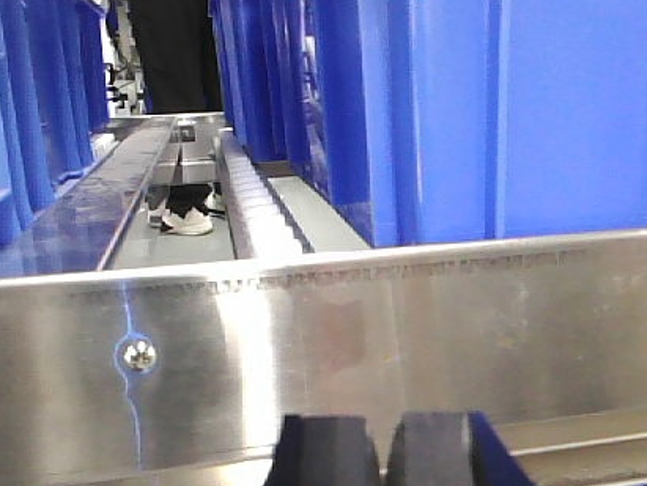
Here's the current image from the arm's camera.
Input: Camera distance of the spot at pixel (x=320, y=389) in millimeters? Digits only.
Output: 264
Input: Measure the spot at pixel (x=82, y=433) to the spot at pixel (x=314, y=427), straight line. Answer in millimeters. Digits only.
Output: 168
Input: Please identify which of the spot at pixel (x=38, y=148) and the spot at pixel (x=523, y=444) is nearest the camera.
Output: spot at pixel (x=523, y=444)
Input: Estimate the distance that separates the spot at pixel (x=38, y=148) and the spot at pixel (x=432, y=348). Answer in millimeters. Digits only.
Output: 245
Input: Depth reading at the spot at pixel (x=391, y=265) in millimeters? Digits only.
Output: 262
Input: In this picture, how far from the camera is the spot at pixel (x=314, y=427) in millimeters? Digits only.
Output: 105
